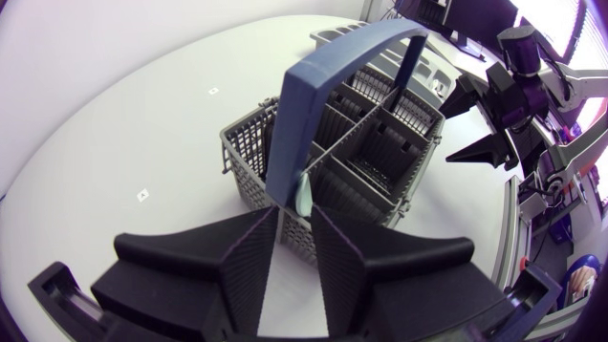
[request] What is the depth value of the spot at pixel [428, 169]? Report lengths in m.
[reply] The depth is 0.334 m.
[request] Is distance camera to the spot at pixel [461, 31] smaller than 0.3 m?
[reply] no
[request] Find the depth of the spot at pixel [243, 8]. Report lengths in m.
[reply] It's 0.538 m away.
[request] Assess if the spot at pixel [415, 61] is at a larger distance from the camera than the spot at pixel [160, 203].
[reply] no
[request] camera to the spot at pixel [430, 136] distance pls
Report lengths in m.
[reply] The camera is 0.220 m from the spot at pixel [430, 136].
[request] Please determine how far apart the spot at pixel [428, 169] and the spot at pixel [160, 203] are. Report lengths in m.
[reply] Around 0.420 m, point to point.
